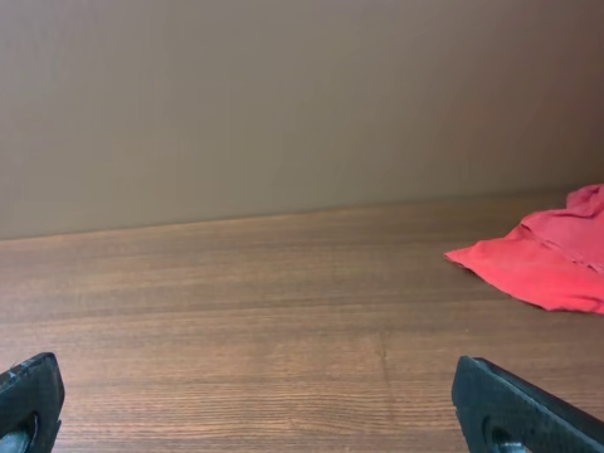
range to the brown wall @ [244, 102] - 55 cm
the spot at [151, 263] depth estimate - 53 cm
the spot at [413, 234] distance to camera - 54 cm
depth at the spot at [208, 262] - 52 cm
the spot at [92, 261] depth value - 55 cm
